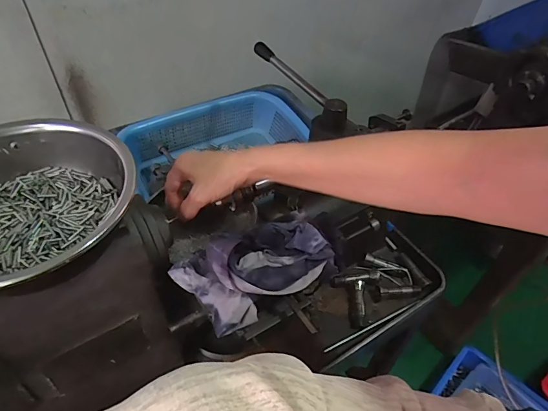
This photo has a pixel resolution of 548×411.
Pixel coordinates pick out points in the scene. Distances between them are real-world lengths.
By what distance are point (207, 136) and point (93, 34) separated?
0.264 metres

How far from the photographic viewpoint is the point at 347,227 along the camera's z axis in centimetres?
51.0

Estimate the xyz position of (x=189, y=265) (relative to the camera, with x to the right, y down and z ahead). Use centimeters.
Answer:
(-8.9, 6.3, 40.7)

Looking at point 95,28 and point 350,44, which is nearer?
point 95,28

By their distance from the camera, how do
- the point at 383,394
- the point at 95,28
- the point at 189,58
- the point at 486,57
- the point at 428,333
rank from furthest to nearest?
1. the point at 428,333
2. the point at 486,57
3. the point at 189,58
4. the point at 95,28
5. the point at 383,394

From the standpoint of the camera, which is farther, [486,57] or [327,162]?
[486,57]

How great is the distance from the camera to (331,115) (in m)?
0.513

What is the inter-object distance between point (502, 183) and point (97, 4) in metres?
0.667

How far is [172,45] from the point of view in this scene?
0.759m

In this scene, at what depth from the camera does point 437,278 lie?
63.5cm

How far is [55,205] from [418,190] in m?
0.330

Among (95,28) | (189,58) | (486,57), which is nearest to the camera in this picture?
(95,28)

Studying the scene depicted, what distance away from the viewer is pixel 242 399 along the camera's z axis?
0.857 ft

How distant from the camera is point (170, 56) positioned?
771mm

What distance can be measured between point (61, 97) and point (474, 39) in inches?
42.36

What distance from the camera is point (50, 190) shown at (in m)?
0.372

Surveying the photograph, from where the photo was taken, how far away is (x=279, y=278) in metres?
0.387

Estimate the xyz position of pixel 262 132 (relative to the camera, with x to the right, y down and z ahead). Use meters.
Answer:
(-0.026, -0.157, 0.836)

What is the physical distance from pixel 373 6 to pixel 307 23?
0.168 metres

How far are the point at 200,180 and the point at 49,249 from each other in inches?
5.98

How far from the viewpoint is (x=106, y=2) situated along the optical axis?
65.1 cm

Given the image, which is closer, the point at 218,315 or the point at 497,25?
the point at 218,315

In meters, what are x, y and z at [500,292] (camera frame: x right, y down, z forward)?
(0.655, 0.251, 1.122)
